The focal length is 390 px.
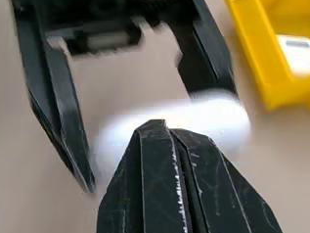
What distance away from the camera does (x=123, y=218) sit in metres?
0.06

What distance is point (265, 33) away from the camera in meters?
0.31

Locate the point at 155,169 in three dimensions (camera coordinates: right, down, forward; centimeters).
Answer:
(0.0, 1.0, 6.9)

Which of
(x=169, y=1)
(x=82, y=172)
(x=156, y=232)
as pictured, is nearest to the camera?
(x=156, y=232)

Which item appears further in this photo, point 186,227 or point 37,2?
point 37,2

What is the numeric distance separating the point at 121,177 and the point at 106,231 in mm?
11

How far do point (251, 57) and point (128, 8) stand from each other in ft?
0.58

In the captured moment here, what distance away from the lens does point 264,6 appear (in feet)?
1.12

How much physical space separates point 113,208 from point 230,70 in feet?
0.34

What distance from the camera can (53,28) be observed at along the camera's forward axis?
0.15 meters

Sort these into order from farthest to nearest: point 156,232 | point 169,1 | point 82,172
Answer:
point 169,1 → point 82,172 → point 156,232

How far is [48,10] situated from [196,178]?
104mm

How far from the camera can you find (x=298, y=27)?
0.37 meters

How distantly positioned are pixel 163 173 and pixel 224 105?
77 millimetres

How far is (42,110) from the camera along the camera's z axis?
132 millimetres

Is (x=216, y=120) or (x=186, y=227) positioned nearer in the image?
(x=186, y=227)

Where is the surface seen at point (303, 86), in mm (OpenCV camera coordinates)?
(110, -22, 288)

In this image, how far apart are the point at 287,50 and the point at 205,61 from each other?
19.9cm

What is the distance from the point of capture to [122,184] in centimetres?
7.0

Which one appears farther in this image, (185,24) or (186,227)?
(185,24)

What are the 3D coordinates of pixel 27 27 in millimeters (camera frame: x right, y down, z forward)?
(-49, -34, 144)

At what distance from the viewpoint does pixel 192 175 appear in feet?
0.23

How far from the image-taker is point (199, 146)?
0.08 meters
